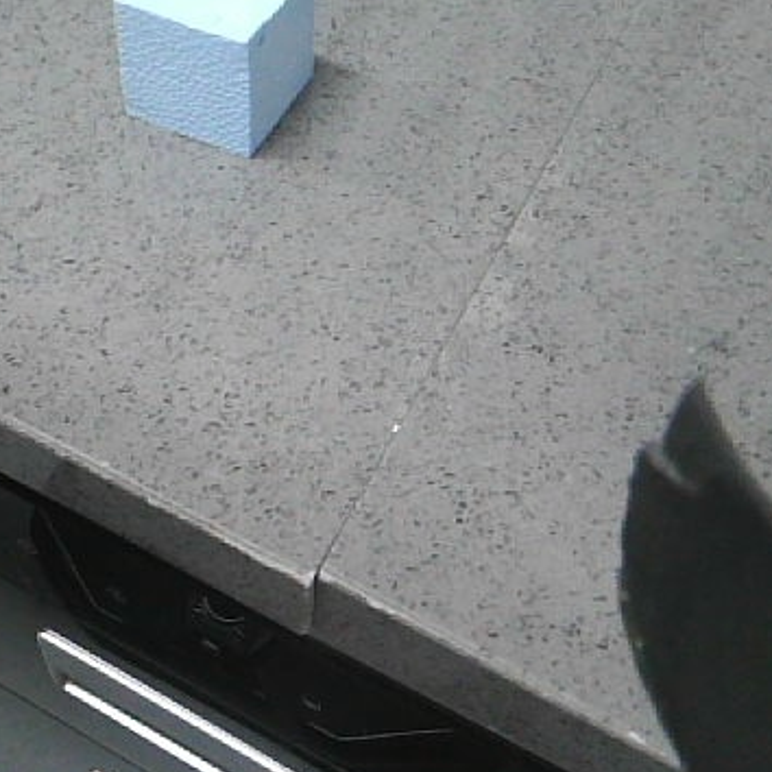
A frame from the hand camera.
Is the gap between the fingertips and the pale blue foam cube at [214, 18] smaller than 20 cm? Write 1 for yes and 0 for no.
0

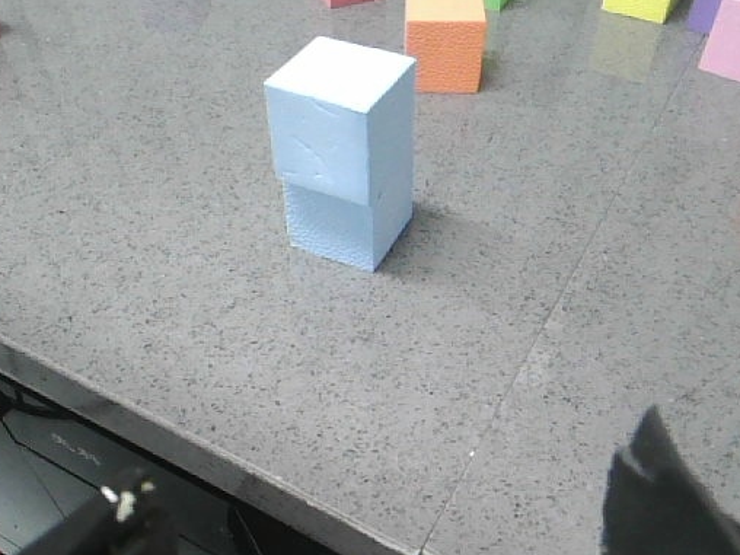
Is the gap between the fingertips and the pale blue foam cube at [340, 101] smaller than 20 cm? Write 1 for yes and 0 for no.
0

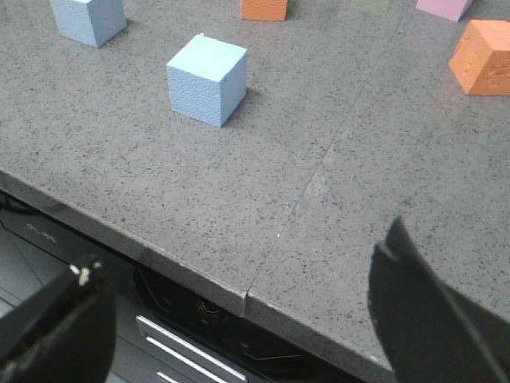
Is the gap between the fingertips and the pale blue foam cube at [206, 72] smaller than 40 cm? Write 1 for yes and 0 for no.
1

